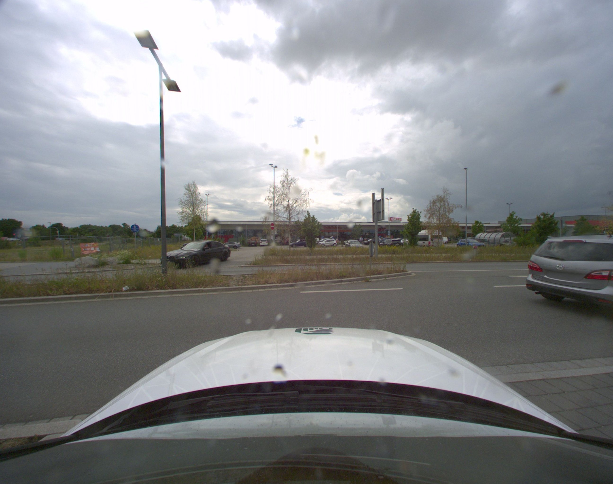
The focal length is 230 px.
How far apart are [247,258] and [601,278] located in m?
16.3

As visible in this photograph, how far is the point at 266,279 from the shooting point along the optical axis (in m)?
7.58

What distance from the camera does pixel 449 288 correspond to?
6.81 metres

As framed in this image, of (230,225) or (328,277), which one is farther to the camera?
(230,225)

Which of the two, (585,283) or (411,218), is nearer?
(585,283)

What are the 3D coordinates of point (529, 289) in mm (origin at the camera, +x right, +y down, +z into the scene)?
(4973, 1091, 5208)

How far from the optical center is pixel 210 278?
7.56m

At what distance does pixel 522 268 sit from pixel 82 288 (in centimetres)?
1152

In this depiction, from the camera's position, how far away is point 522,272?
545 centimetres

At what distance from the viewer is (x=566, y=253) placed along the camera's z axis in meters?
5.31

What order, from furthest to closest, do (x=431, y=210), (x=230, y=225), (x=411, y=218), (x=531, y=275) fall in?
1. (x=230, y=225)
2. (x=411, y=218)
3. (x=431, y=210)
4. (x=531, y=275)

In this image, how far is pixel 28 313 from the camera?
487 cm

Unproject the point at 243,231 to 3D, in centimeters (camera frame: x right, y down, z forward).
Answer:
(-1899, -255, 6444)

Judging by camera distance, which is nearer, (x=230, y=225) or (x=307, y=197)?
(x=307, y=197)

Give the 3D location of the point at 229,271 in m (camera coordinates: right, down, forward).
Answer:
(-3.94, 1.46, 11.08)

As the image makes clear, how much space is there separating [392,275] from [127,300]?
27.2 ft

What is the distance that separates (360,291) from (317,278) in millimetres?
1704

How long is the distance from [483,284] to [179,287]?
30.4 ft

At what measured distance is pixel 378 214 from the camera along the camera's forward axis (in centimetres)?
1575

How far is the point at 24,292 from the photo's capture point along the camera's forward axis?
5993 mm

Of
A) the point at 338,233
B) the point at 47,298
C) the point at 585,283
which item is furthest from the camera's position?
the point at 338,233

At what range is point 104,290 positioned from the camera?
6.22 meters

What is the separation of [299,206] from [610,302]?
741 inches
